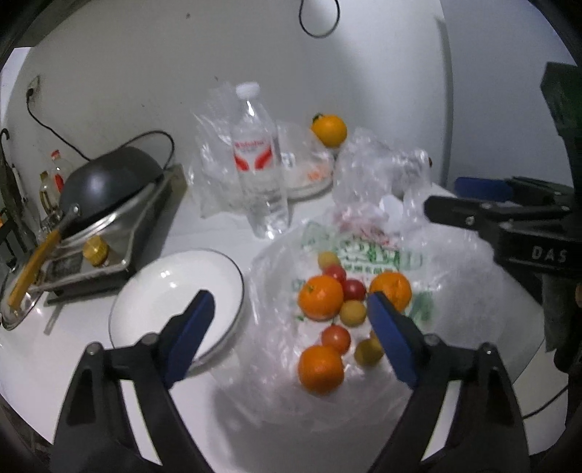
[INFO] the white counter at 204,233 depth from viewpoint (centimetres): 38.0
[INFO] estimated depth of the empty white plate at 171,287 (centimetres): 26.1
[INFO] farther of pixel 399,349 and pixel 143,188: pixel 143,188
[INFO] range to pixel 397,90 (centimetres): 57.0
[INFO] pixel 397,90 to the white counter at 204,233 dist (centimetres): 73.4
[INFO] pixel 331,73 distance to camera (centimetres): 52.0
